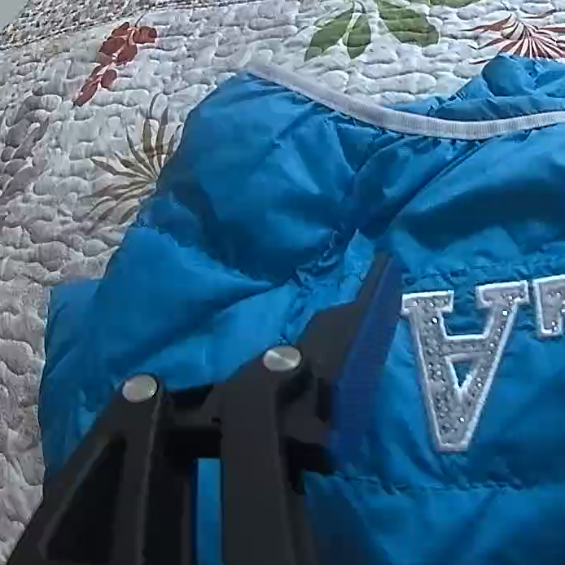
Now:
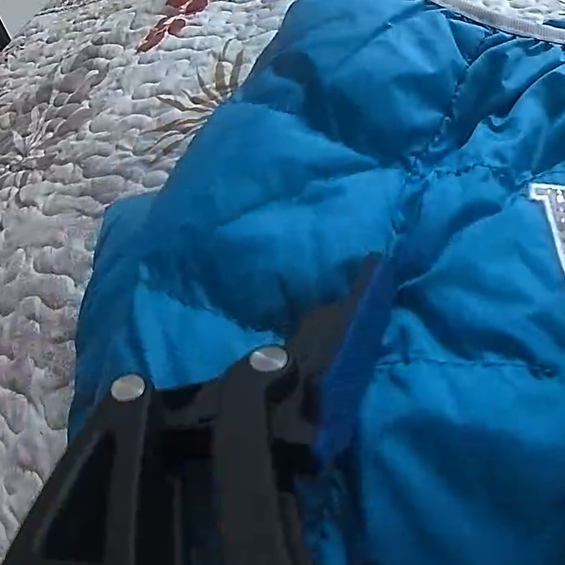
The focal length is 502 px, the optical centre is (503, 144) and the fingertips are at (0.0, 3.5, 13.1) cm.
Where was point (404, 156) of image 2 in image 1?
[296, 274]
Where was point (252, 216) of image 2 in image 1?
[161, 351]
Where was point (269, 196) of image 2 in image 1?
[175, 330]
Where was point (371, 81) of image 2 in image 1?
[262, 206]
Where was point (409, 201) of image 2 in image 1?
[298, 314]
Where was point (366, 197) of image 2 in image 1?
[261, 317]
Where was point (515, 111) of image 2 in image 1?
[398, 218]
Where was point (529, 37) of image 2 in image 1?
[417, 135]
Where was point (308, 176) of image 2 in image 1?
[208, 310]
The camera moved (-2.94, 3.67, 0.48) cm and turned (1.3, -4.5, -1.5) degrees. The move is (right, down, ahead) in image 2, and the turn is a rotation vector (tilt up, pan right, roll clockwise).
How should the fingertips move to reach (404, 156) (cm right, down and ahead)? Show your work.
Same point in image 1: (296, 274)
Lens distortion: too large to triangulate
Depth by eye ≈ 15.0 cm
Right of the camera = (x - centre x) · depth / focal length = (404 - 503) · 15.0 / 502 = -3.0 cm
Down from the camera = (y - centre y) · depth / focal length = (156 - 144) · 15.0 / 502 = 0.4 cm
Offset = (right, down, depth) - fingertips = (-3.0, 0.4, 15.0) - (0.0, 3.5, 13.1) = (-3.0, -3.1, 1.9) cm
Is that point where the fingertips would close? no
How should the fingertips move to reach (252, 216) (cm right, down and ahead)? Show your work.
Same point in image 1: (161, 351)
Lens distortion: too large to triangulate
Depth by eye ≈ 11.7 cm
Right of the camera ≈ -6.5 cm
Down from the camera ≈ 1.9 cm
Offset = (right, down, depth) - fingertips = (-6.5, 1.9, 11.7) - (0.0, 3.5, 13.1) = (-6.5, -1.6, -1.4) cm
Is that point where the fingertips would close? no
